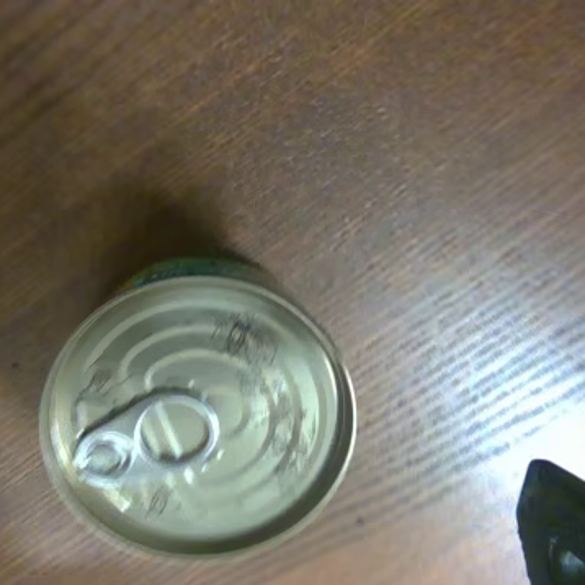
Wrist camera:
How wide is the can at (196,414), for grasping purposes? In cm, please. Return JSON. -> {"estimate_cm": 7.4}
